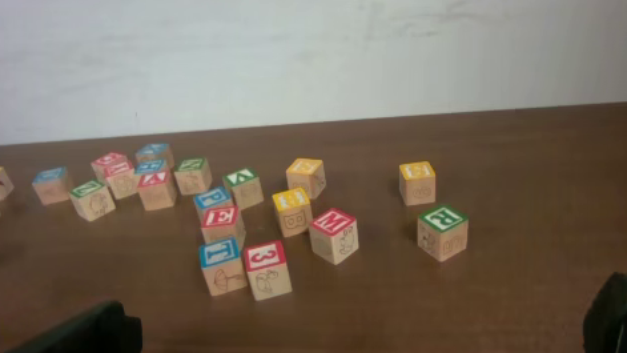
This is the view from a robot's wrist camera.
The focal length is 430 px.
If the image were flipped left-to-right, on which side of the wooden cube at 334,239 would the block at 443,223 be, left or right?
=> left
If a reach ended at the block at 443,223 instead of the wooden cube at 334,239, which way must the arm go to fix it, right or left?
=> left
